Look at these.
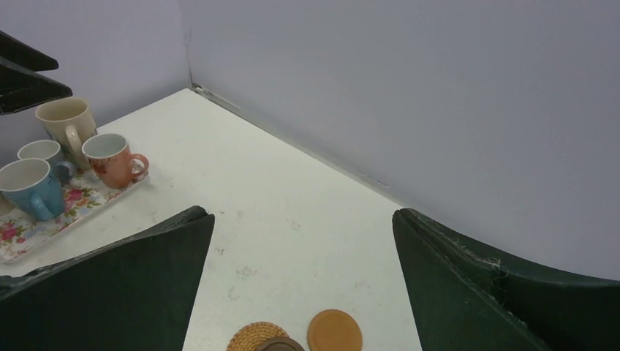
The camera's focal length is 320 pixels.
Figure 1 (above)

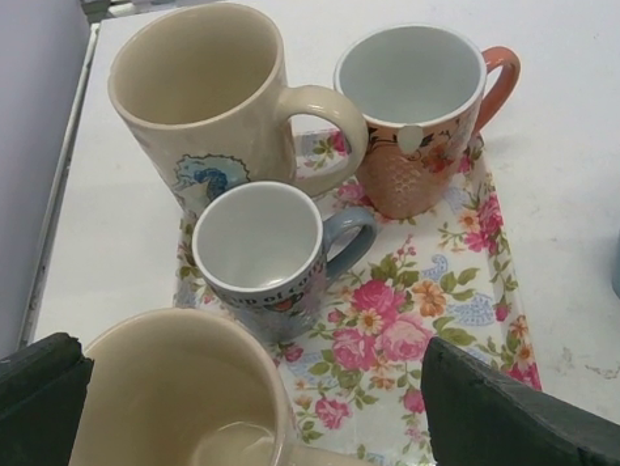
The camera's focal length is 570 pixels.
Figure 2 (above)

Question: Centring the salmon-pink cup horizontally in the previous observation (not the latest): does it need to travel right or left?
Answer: right

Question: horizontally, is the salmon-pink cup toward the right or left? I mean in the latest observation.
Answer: right

